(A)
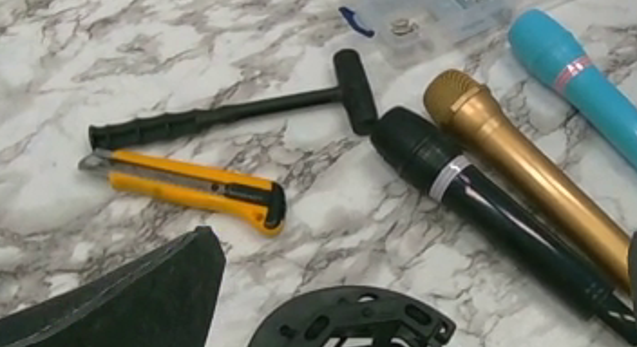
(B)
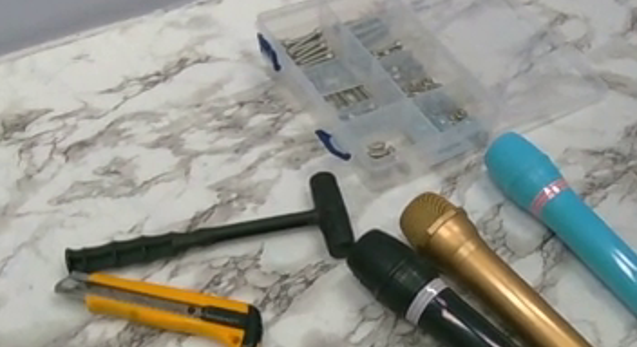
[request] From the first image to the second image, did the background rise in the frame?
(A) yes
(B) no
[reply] B
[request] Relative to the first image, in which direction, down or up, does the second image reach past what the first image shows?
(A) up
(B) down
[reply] A
